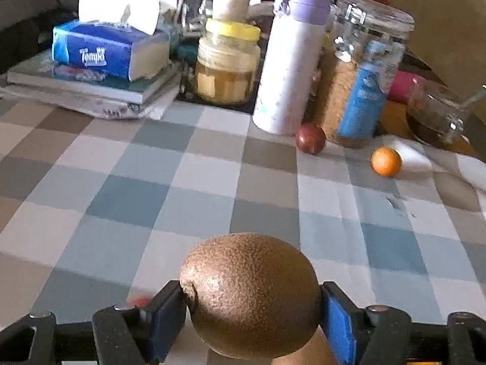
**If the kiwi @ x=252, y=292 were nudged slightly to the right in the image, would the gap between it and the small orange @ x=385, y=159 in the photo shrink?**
yes

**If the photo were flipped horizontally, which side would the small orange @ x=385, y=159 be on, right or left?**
left

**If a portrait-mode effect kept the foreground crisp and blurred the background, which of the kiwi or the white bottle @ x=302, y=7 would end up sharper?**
the kiwi

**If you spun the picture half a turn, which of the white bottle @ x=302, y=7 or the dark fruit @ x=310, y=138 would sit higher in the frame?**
the dark fruit

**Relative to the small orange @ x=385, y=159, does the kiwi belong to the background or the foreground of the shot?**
the foreground

